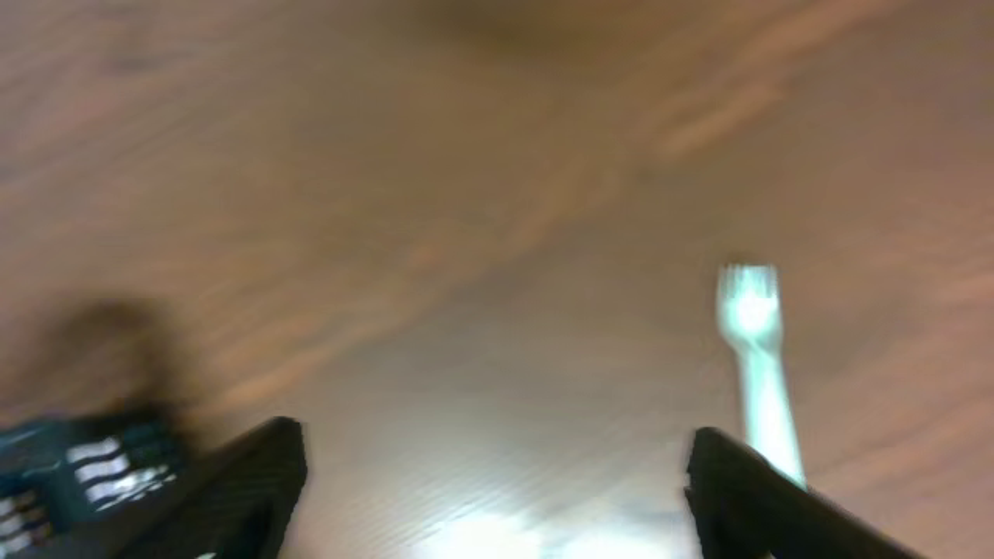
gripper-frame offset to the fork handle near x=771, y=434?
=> 0.182 m right, 0.159 m down and 0.186 m forward
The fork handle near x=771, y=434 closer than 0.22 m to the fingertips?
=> no
